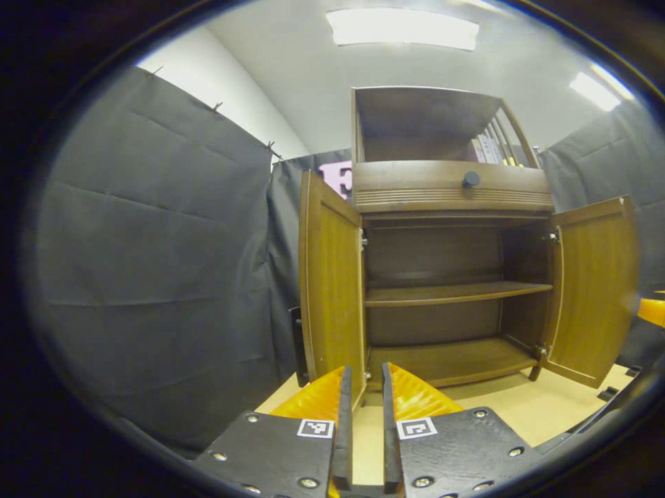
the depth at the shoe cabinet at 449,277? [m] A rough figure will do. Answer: 0.65 m
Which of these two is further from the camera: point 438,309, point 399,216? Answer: Point 438,309
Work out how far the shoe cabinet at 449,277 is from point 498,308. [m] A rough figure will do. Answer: 0.26 m
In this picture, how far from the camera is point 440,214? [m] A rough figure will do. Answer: 0.40 m
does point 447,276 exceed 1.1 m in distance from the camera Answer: No
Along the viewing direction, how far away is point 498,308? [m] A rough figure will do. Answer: 0.61 m
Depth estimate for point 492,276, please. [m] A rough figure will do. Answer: 0.63 m
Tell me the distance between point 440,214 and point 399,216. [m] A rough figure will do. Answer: 0.09 m
